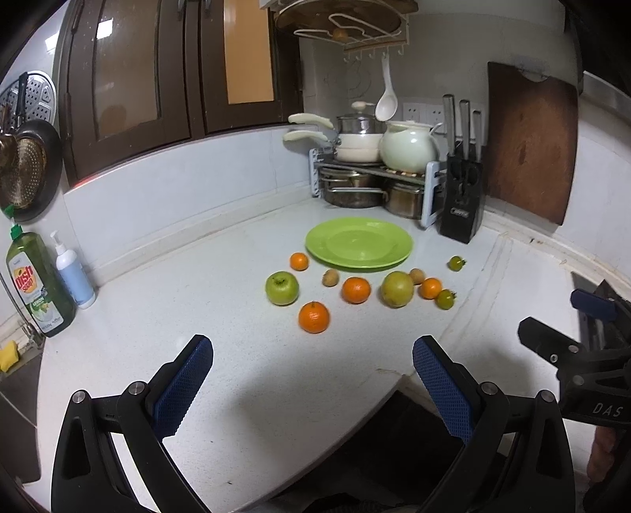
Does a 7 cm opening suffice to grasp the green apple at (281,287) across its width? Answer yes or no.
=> Yes.
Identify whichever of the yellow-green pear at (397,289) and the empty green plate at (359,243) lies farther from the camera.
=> The empty green plate.
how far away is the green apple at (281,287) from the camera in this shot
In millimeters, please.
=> 336 mm.
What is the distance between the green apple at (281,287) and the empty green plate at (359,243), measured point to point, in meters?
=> 0.233 m.
